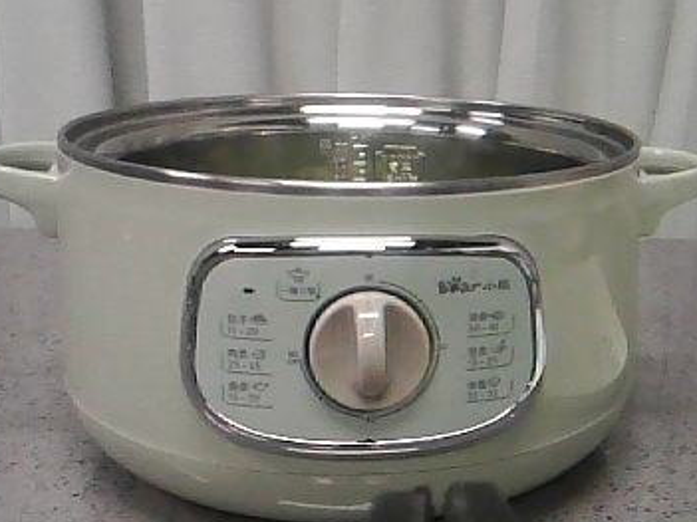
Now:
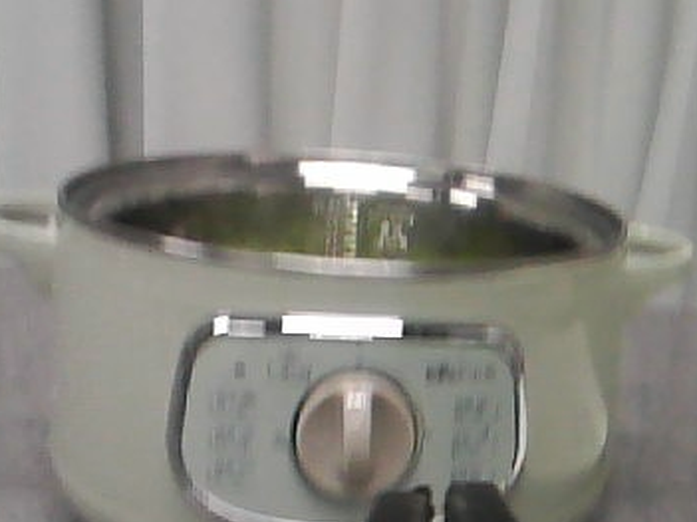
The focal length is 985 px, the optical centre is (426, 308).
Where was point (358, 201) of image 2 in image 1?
[365, 140]
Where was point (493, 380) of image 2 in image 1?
[507, 290]
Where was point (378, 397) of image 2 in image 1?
[391, 311]
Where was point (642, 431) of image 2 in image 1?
[664, 351]
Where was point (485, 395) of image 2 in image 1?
[500, 306]
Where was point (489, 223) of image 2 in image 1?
[498, 150]
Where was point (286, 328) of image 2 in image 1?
[294, 246]
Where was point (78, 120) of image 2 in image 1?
[82, 74]
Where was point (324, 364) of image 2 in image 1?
[334, 280]
